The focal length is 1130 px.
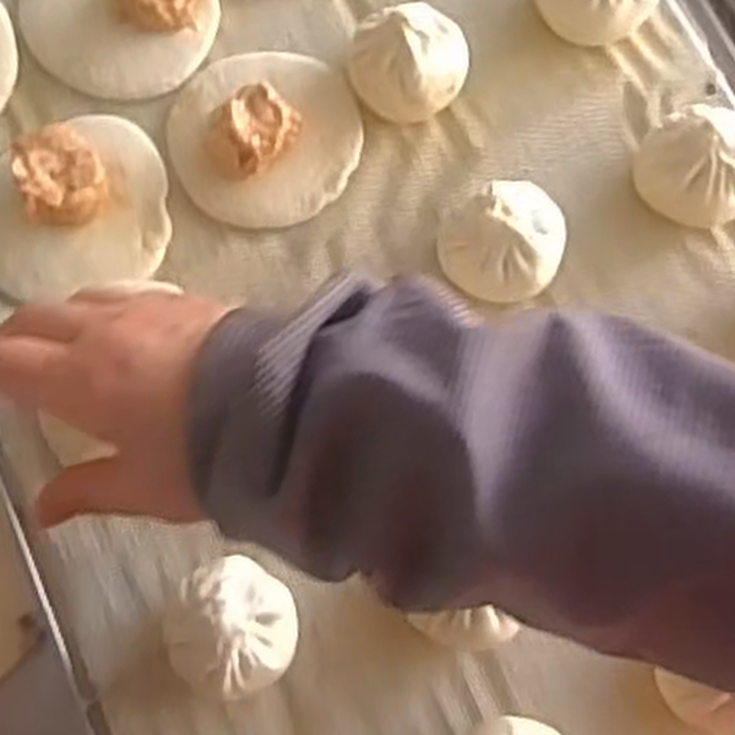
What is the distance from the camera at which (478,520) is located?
12.45 inches

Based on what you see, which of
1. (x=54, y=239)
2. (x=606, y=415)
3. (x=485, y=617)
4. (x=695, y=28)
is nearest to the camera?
(x=606, y=415)

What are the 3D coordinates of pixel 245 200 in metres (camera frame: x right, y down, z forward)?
(-0.058, -0.079, 0.533)

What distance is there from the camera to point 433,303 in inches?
13.52

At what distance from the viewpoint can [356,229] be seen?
53.4 centimetres

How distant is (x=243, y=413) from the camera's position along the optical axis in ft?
1.10

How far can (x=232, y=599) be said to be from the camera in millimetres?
447

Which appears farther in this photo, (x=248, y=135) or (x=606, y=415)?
(x=248, y=135)

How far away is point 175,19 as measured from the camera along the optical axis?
21.28 inches

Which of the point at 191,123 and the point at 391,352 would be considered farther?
the point at 191,123

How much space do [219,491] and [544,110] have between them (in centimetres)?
29.2

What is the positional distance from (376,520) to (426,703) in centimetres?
17.6

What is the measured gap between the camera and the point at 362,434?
12.64 inches

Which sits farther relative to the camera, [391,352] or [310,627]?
[310,627]

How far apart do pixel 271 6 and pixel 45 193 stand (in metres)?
0.15

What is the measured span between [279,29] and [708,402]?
334mm

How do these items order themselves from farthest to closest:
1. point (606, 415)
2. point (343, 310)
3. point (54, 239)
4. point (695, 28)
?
point (695, 28) → point (54, 239) → point (343, 310) → point (606, 415)

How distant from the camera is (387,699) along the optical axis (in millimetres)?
477

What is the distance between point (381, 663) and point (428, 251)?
0.620 ft

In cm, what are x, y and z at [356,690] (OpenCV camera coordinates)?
(-0.5, 13.5, 47.6)

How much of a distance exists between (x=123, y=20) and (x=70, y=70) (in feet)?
0.12

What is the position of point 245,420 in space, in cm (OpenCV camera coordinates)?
(-3.6, 1.6, 33.4)

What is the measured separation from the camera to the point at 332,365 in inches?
12.97
